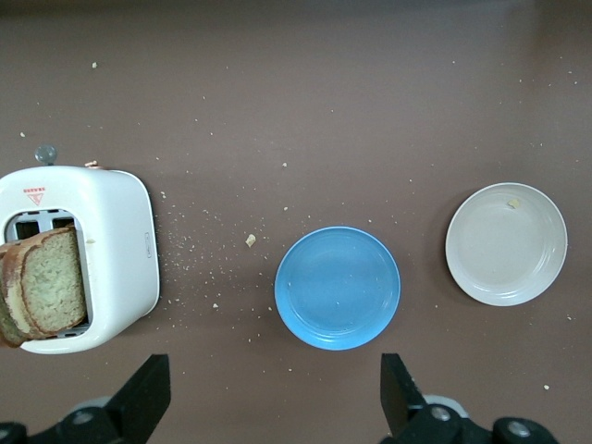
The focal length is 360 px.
Q: Hit the toaster from its right side, as seen in the image: would it move toward the picture's middle?
A. yes B. no
A: B.
Q: If this image is rotated 90 degrees clockwise, would the toaster end up below or above the gripper?
A. above B. below
A: A.
